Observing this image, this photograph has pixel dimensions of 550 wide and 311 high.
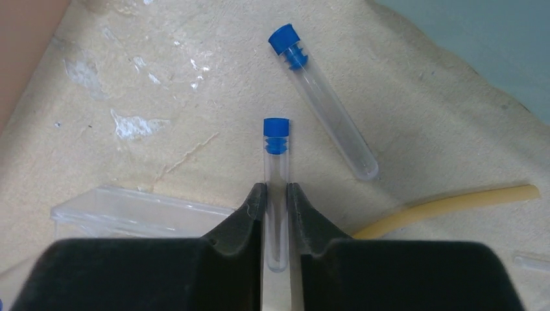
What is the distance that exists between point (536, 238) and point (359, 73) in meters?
0.137

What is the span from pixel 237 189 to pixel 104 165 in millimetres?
74

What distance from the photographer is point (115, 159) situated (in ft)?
0.495

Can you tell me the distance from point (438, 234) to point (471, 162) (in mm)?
43

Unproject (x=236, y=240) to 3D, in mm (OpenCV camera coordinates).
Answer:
(-12, 22, 76)

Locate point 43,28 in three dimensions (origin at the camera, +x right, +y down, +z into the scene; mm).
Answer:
(-111, -62, 131)

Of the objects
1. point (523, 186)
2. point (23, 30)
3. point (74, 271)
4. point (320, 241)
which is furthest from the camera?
point (523, 186)

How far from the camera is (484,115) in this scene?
0.142 meters

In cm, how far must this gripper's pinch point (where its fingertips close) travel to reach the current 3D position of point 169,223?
6.3

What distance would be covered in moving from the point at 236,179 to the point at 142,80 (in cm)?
6.9

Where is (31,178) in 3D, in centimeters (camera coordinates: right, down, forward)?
(-13.8, 1.0, 15.4)

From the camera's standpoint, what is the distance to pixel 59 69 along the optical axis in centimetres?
14.1

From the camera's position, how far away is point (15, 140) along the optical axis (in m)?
0.150

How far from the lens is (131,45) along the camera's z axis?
0.138 m

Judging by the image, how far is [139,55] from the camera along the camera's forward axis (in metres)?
0.139

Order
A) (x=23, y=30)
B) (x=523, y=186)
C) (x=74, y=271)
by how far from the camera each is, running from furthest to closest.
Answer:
(x=523, y=186) > (x=23, y=30) > (x=74, y=271)

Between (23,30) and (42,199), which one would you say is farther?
(42,199)

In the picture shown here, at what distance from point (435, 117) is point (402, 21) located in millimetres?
50

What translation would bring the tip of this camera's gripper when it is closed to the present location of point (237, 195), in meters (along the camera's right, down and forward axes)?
(-0.022, 0.004, 0.004)

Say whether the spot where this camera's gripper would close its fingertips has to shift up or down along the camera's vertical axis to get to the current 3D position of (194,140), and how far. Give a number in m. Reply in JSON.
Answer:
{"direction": "up", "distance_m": 0.025}

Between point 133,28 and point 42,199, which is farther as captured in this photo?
point 42,199

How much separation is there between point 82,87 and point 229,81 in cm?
7.6

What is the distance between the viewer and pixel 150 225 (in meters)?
0.155

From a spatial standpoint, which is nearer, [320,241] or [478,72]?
[320,241]

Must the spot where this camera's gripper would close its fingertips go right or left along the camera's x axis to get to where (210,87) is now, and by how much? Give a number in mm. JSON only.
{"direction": "left", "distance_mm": 34}

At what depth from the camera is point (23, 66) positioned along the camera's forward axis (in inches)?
5.29

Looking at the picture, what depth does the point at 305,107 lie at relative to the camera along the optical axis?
0.469ft
